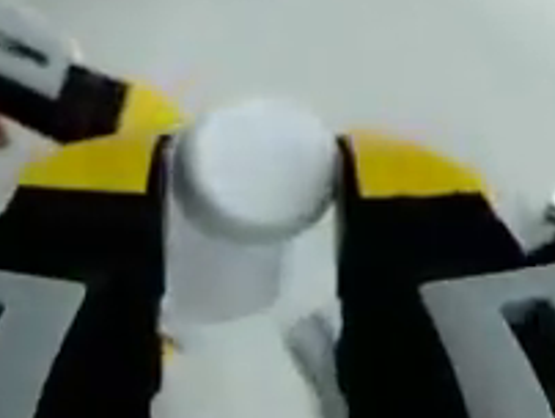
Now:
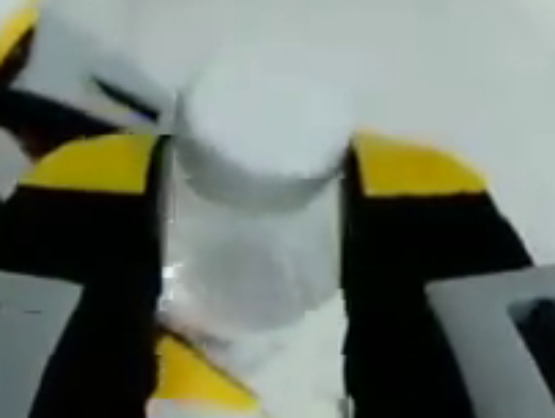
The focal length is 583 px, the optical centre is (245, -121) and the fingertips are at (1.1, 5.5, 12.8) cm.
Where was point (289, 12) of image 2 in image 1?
out of view
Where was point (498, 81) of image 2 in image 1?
[410, 27]
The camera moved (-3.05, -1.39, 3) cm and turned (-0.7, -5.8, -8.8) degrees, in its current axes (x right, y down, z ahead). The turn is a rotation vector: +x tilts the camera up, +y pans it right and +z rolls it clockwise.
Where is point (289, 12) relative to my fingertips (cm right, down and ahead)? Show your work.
In image 1: out of view, so can't triangulate
Depth ≈ 36.7 cm
Right of the camera ≈ 2.9 cm
Down from the camera ≈ 8.5 cm
Offset = (right, down, depth) - fingertips = (2.9, 8.5, 36.7) - (1.1, 5.5, 12.8) = (1.8, 3.0, 23.9) cm
If I closed now, would that point be between the fingertips? no
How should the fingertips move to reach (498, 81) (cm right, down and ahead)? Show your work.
In image 1: (410, 27)
Lens distortion: too large to triangulate
Depth ≈ 32.6 cm
Right of the camera ≈ 15.9 cm
Down from the camera ≈ 12.7 cm
Offset = (right, down, depth) - fingertips = (15.9, 12.7, 32.6) - (1.1, 5.5, 12.8) = (14.8, 7.2, 19.8) cm
If I closed now, would that point be between the fingertips? no
